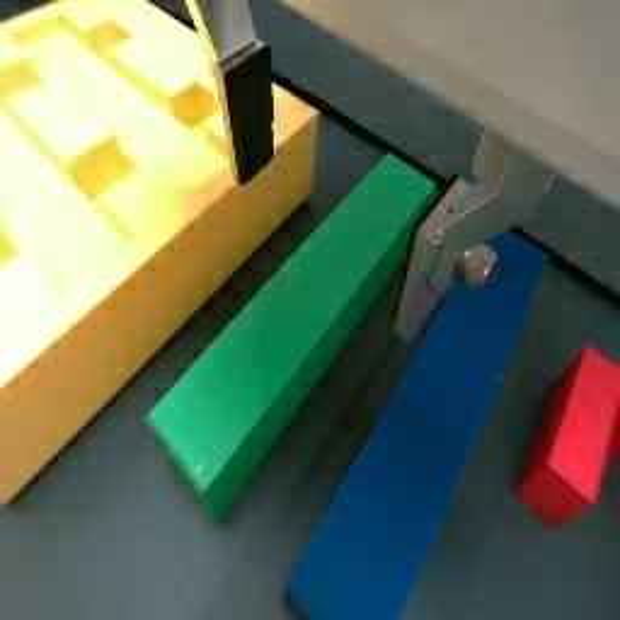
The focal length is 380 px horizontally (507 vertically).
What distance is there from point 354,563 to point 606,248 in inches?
9.49

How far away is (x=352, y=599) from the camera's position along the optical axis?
0.437ft

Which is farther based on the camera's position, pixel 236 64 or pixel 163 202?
pixel 163 202

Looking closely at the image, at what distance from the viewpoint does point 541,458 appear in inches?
7.07

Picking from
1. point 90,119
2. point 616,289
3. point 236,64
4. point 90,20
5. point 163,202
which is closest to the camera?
point 236,64

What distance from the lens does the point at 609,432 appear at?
179mm

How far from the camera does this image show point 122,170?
23.7 centimetres

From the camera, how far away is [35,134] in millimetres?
224

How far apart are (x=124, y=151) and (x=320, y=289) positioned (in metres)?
0.138

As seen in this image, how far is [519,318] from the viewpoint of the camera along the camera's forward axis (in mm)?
199

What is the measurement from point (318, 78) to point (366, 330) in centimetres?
19.7

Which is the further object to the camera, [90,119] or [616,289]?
[616,289]

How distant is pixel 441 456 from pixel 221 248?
145mm

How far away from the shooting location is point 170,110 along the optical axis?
25.1cm

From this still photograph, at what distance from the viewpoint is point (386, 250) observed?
218mm

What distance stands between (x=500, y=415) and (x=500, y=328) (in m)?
0.043

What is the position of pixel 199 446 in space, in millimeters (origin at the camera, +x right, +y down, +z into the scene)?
(-43, 43, 156)

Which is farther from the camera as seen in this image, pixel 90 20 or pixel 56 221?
pixel 90 20

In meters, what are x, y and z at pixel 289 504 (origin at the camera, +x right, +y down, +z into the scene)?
(-0.007, 0.071, 0.183)

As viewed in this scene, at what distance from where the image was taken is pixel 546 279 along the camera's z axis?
265 mm

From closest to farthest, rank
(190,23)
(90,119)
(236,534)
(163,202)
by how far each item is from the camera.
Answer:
1. (236,534)
2. (163,202)
3. (90,119)
4. (190,23)

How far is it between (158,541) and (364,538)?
95 mm

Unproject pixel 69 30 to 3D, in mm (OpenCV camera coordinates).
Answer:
(-184, -165, 295)
